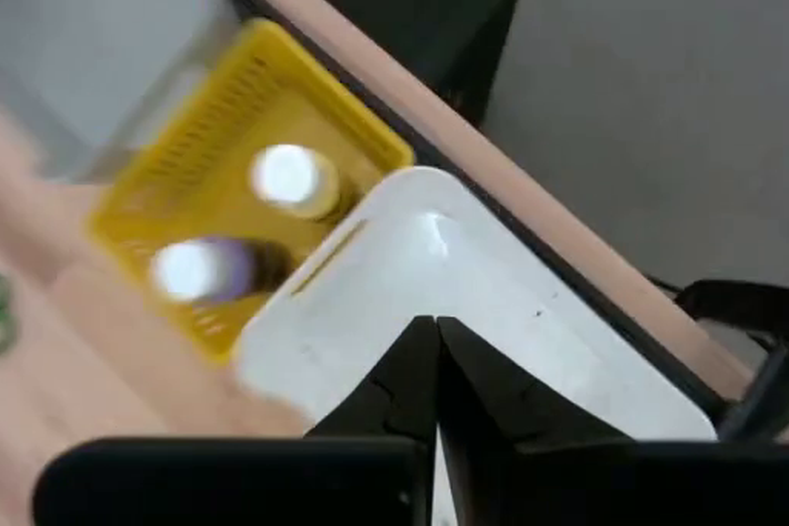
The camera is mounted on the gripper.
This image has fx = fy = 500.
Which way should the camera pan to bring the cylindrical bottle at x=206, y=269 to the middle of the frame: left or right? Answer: Left
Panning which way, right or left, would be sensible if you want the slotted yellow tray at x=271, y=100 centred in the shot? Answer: Left
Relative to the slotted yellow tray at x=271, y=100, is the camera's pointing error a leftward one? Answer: No
